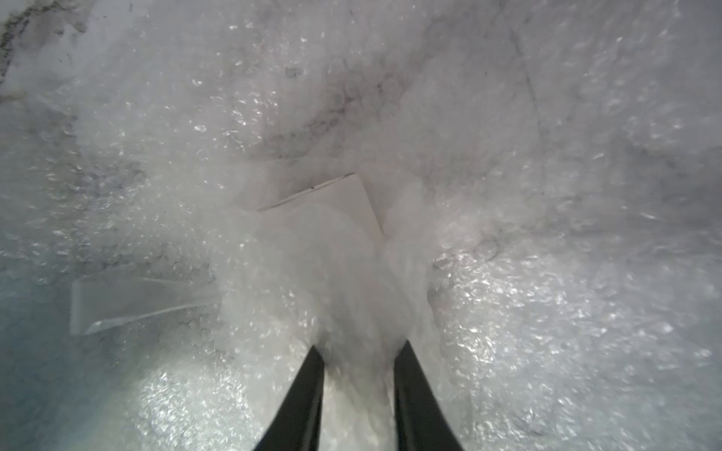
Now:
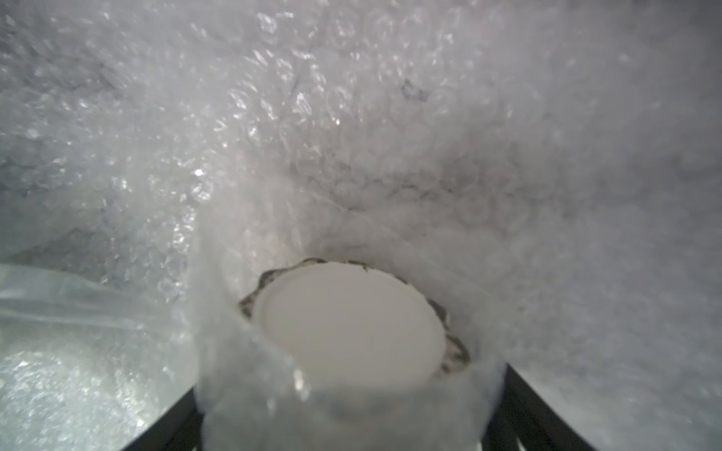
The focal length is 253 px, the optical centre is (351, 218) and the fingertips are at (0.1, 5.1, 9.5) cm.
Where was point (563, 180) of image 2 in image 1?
[389, 68]
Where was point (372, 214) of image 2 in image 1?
[306, 153]
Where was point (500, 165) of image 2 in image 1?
[352, 80]
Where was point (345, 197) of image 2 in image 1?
[286, 152]
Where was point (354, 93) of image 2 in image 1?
[260, 91]
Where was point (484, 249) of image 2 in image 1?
[375, 132]
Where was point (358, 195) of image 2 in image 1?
[293, 147]
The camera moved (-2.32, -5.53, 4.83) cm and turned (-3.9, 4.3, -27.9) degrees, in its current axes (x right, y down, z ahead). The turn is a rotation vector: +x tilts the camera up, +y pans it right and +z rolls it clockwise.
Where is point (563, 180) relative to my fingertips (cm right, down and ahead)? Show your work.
Same point in image 1: (389, 68)
Lens distortion: small
Corrected for the turn = (389, 68) rotated by (3.9, -4.3, 27.9) degrees = (443, 80)
Disparity in x = 443 − 563 = -120 px
Pixels from centre = 443 − 351 = 92 px
Depth = (focal length × move right − pixels from centre × move ahead) ÷ disparity = (253 × (-2.32) − 92 × 4.83) ÷ (-120) = (-586.96 − 444.36) ÷ (-120) = -1031.32 ÷ (-120) = 8.6 cm
Right of the camera = (x − centre x) × depth ÷ focal length = (563 − 351) × 8.6 ÷ 253 = 7.2 cm
Down from the camera = (y − centre y) × depth ÷ focal length = (180 − 218) × 8.6 ÷ 253 = -1.3 cm
From the fingertips = (right, down, depth) − fingertips = (7.2, -1.3, 8.6) − (0.1, 5.1, 9.5) = (7.1, -6.4, -0.9) cm
If I closed now, would that point be between the fingertips? no
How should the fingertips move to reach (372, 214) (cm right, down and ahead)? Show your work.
Same point in image 1: (306, 153)
Lens distortion: small
Corrected for the turn = (306, 153) rotated by (3.9, -4.3, 27.9) degrees = (327, 115)
Disparity in y = 115 − 214 = -99 px
Pixels from centre = 115 − 218 = -103 px
Depth = (focal length × move down − pixels from centre × move ahead) ÷ disparity = (253 × (-5.53) − (-103) × 4.83) ÷ (-99) = (-1399.09 − (-497.49)) ÷ (-99) = -901.6 ÷ (-99) = 9.1 cm
Right of the camera = (x − centre x) × depth ÷ focal length = (372 − 351) × 9.1 ÷ 253 = 0.8 cm
Down from the camera = (y − centre y) × depth ÷ focal length = (214 − 218) × 9.1 ÷ 253 = -0.1 cm
From the fingertips = (right, down, depth) − fingertips = (0.8, -0.1, 9.1) − (0.1, 5.1, 9.5) = (0.7, -5.2, -0.4) cm
If I closed now, would that point be between the fingertips? no
